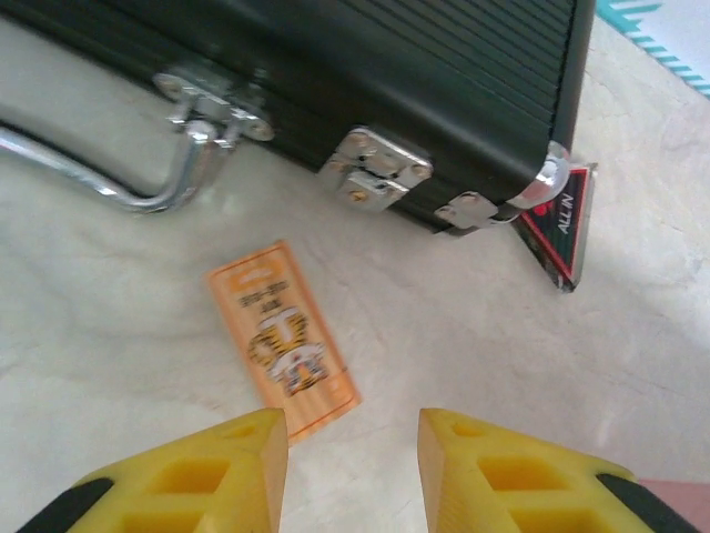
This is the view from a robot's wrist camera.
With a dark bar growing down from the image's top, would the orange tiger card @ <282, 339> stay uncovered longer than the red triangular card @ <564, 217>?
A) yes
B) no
A) yes
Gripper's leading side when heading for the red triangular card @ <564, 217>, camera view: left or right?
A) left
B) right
B) right
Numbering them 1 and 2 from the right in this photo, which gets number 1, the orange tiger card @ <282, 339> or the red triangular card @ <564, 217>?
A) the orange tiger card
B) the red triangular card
B) the red triangular card
